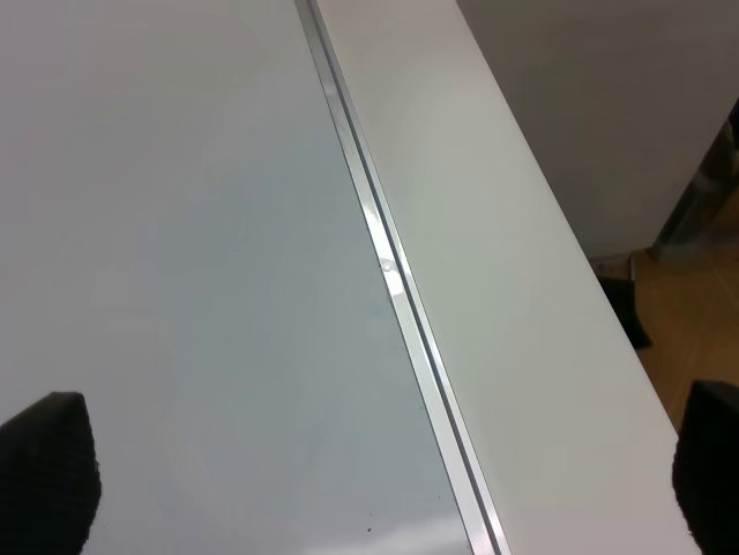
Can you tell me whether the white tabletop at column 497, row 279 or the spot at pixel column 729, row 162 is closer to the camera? white tabletop at column 497, row 279
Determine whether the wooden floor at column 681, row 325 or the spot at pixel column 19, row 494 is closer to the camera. spot at pixel column 19, row 494
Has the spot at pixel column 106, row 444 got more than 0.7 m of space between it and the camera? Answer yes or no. No
